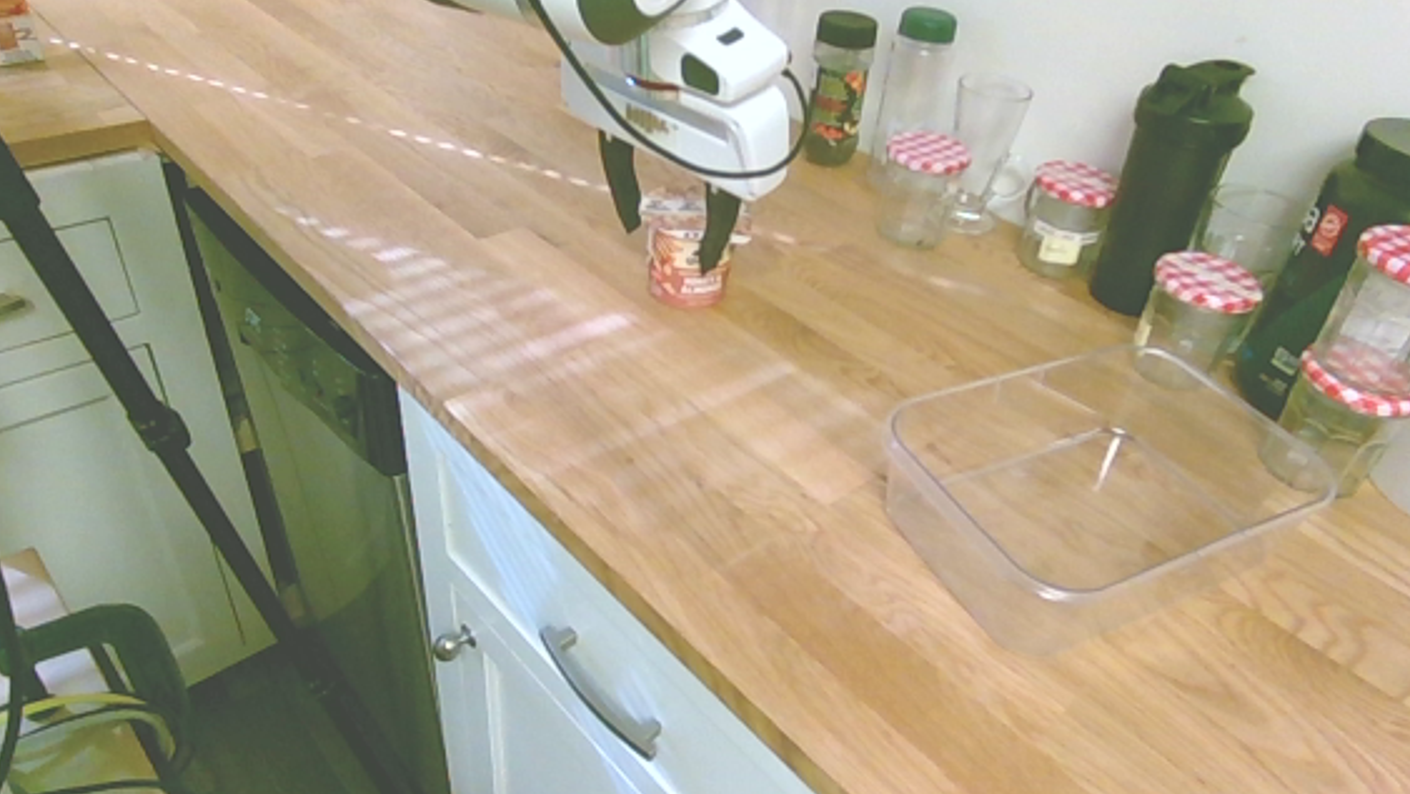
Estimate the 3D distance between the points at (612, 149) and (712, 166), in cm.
11.4
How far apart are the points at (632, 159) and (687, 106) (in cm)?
10.7
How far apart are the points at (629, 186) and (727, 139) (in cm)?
14.2
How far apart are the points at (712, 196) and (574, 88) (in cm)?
13.9
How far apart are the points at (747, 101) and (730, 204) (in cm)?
10.2
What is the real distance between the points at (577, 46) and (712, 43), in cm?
13.5
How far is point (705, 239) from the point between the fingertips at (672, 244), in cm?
5.7
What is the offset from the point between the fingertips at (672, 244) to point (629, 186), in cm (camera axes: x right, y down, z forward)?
-3.4, -4.4, -1.7
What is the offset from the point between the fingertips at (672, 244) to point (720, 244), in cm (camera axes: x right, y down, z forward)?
4.0, 0.7, -4.3
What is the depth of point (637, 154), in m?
0.789
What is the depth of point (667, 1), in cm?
56.8
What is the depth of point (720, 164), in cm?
70.0
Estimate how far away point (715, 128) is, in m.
0.687
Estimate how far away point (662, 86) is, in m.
0.682
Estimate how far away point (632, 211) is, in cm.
82.1
